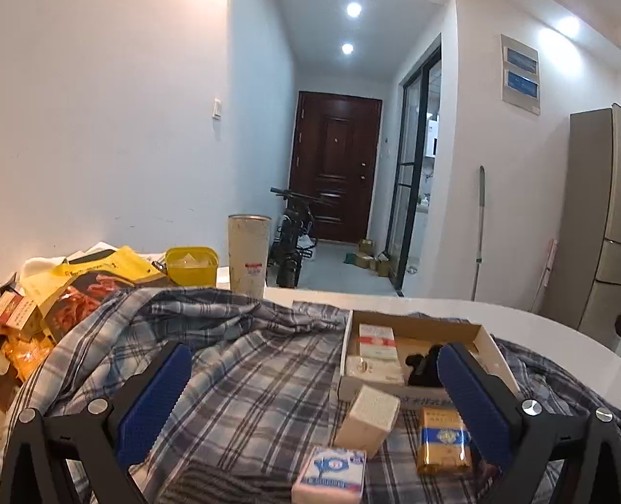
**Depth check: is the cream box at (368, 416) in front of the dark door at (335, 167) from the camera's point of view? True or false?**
true

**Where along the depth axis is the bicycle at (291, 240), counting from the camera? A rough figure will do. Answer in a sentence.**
The range from the camera to the bicycle at (291, 240) is 8 feet.

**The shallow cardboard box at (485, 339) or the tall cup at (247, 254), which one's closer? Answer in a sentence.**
From the camera's viewpoint, the closer of the tall cup at (247, 254) and the shallow cardboard box at (485, 339) is the shallow cardboard box.

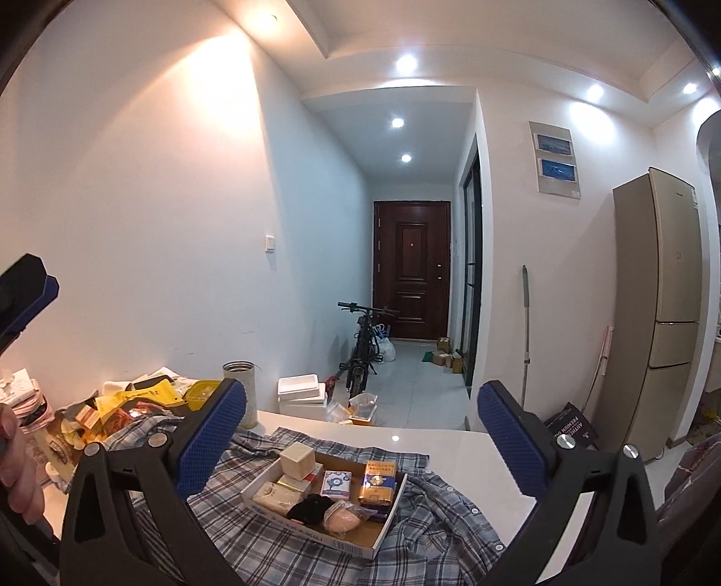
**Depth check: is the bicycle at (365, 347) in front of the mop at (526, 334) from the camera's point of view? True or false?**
false

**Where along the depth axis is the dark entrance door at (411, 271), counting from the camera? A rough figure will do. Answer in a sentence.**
The range from the camera to the dark entrance door at (411, 271) is 14 feet.

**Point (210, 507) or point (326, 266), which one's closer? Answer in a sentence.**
From the camera's viewpoint, the closer of point (326, 266) and point (210, 507) is point (210, 507).

